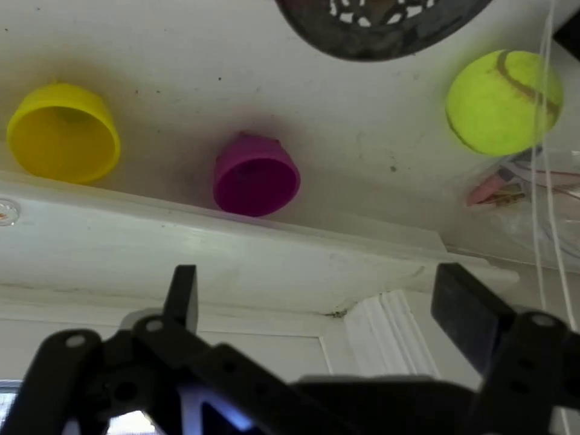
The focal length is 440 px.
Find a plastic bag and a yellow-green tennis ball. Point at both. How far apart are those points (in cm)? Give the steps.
Plastic bag: at (570, 205), depth ≈ 33.6 cm
Yellow-green tennis ball: at (506, 112), depth ≈ 25.2 cm
Gap in the image plane ≈ 11.2 cm
Depth gap = 33.6 − 25.2 = 8.4 cm
Straight-line distance = √(gap in the image plane² + depth gap²) = √(11.2² + 8.4²) = 14.0 cm
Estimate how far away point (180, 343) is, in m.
0.11
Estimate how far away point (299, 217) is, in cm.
37.1
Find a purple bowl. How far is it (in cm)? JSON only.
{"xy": [256, 174], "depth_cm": 32.2}
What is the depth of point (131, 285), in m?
0.30
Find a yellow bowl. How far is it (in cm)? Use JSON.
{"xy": [63, 133], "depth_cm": 26.7}
